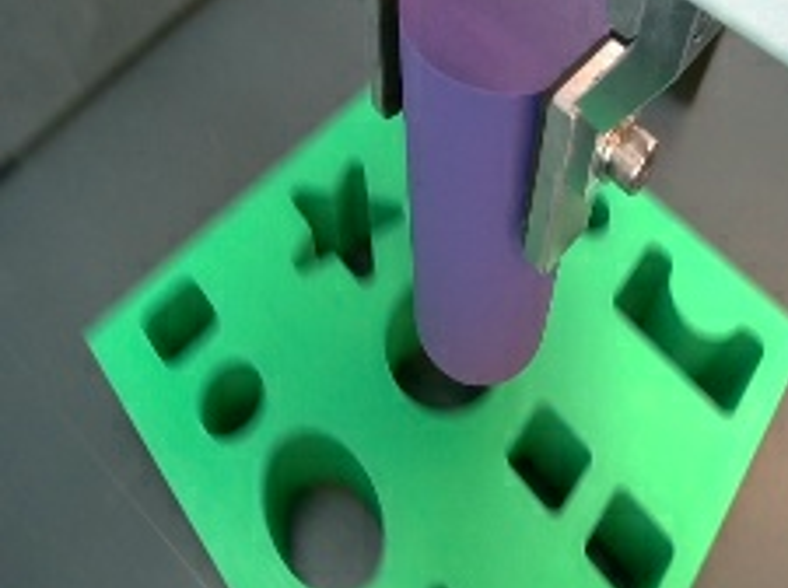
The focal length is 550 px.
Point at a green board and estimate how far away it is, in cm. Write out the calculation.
Position in the image: (562, 519)
Edges: (133, 292), (701, 558)
Apparent size = sqrt((701 - 133)**2 + (558 - 292)**2) = 627 px
Actual size ~ 25.3 cm
Depth = focal length * actual size / apparent size = 550 * 25.3 / 627 = 22.2 cm
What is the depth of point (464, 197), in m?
0.14
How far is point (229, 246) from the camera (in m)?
0.26
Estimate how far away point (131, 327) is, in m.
0.24
